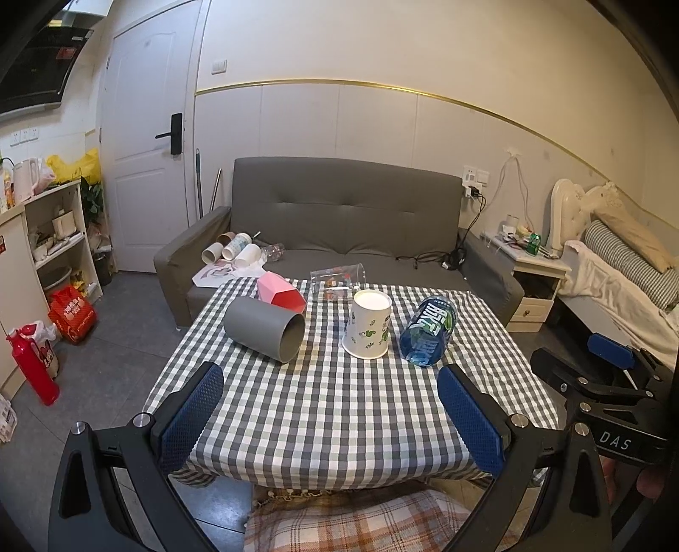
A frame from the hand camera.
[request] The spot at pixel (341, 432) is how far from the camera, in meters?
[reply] 0.261 m
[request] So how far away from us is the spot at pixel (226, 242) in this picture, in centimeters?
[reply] 116.5 cm
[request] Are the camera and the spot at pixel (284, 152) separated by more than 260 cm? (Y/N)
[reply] N
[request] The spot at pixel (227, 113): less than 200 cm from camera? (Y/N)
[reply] Y
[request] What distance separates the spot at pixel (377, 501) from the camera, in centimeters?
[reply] 27.8 cm
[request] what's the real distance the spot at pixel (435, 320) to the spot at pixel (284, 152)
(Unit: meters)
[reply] 1.197 m
